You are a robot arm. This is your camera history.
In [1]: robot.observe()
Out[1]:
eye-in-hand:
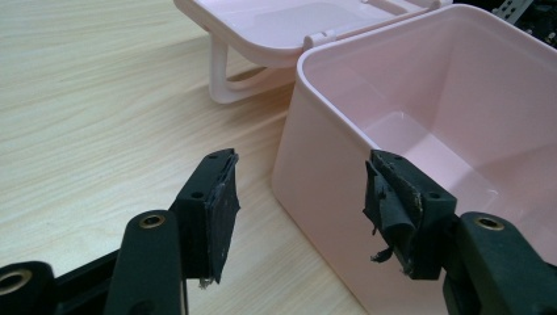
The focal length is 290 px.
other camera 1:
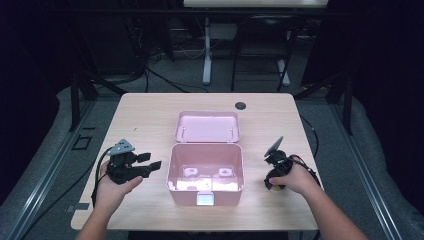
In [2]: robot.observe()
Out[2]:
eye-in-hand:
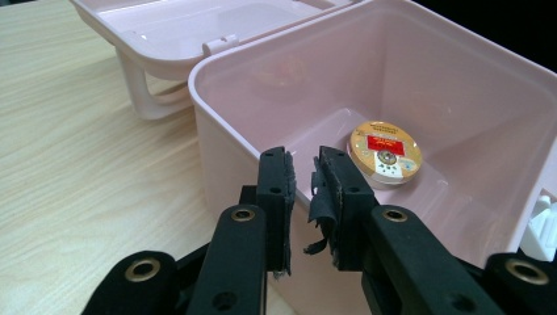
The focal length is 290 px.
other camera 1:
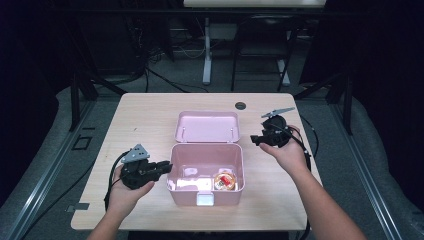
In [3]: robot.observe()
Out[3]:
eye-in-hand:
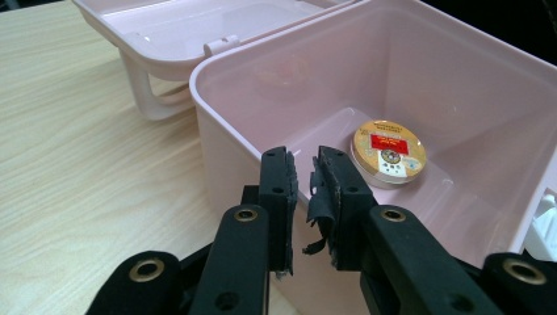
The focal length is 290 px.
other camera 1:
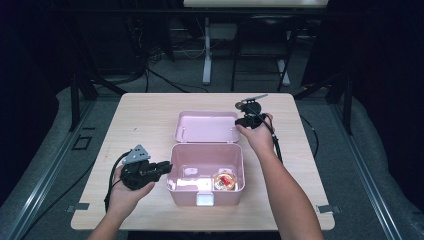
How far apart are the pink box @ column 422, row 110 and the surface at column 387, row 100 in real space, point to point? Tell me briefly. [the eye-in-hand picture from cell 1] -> 0.048 metres or so.
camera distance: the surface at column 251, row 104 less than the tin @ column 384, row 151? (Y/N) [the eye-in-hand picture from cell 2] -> Y
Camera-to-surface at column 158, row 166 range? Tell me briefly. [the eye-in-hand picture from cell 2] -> Somewhere near 0.252 metres.
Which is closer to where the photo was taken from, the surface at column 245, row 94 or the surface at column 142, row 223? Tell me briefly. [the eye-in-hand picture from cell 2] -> That's the surface at column 245, row 94.
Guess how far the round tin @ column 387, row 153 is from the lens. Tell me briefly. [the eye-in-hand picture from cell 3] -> That's 0.263 metres.
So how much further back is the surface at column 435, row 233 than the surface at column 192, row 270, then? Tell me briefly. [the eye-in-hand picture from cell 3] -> 0.181 metres.
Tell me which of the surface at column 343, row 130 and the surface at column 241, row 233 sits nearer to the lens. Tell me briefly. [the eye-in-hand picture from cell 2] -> Pretty sure it's the surface at column 241, row 233.
